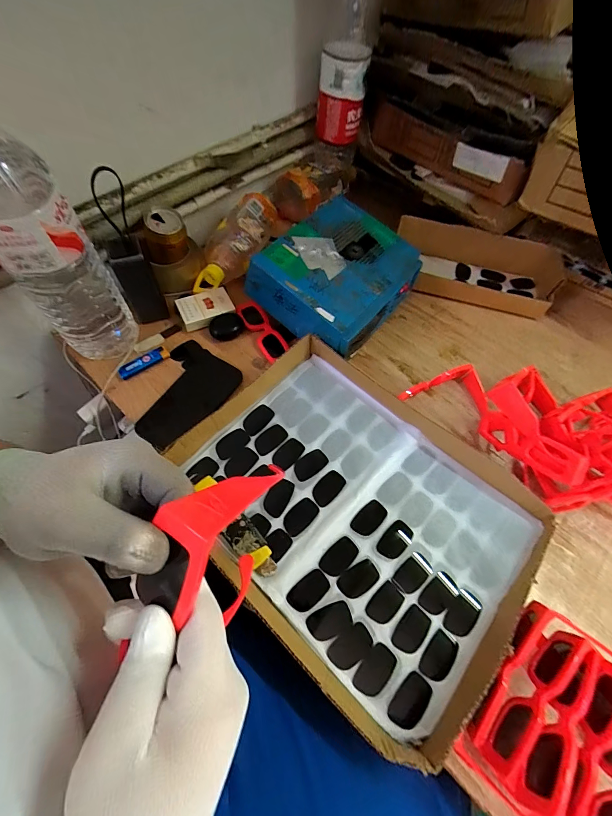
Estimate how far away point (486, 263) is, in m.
0.621
